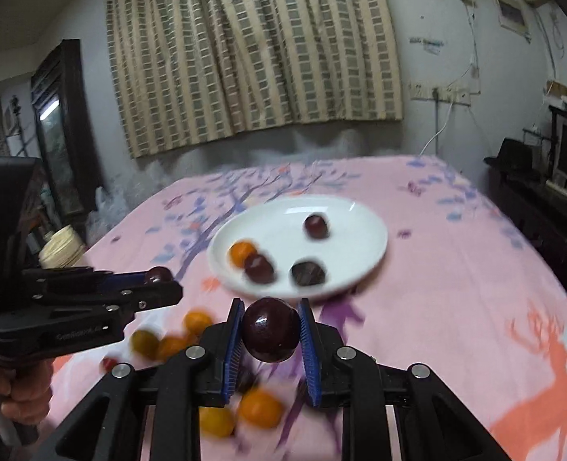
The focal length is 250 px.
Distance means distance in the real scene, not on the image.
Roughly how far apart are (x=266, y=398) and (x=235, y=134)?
41.00 inches

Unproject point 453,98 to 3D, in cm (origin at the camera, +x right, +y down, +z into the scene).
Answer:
(82.5, -64.7, 87.0)

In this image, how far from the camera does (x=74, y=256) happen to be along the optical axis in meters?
0.30

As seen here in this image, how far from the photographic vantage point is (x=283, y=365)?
0.697 feet

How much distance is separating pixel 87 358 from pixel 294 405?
27.3 centimetres

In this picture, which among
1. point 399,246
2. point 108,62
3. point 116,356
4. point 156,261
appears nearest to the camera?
point 116,356

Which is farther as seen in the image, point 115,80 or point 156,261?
point 115,80

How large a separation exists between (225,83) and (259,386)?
1.09 metres

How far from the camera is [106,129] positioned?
121.4 centimetres

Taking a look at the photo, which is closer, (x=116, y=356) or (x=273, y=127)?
(x=116, y=356)

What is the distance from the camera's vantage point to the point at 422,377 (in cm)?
6.0

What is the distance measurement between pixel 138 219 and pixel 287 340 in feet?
2.02

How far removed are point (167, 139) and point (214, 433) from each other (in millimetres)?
1331

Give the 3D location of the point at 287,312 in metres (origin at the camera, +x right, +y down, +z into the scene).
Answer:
(0.002, 0.038, 0.111)

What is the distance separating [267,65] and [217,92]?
241mm

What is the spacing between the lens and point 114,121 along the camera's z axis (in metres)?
1.18

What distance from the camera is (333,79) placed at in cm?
92.5

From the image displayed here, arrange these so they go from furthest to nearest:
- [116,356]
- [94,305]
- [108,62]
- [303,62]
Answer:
[108,62]
[303,62]
[116,356]
[94,305]

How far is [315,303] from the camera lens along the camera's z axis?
27.4 centimetres

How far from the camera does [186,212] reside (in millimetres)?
560

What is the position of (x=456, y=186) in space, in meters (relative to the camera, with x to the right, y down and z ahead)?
(0.394, -0.104, 0.461)

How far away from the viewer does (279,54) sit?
88.3 cm

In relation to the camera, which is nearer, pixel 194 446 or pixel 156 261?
pixel 194 446
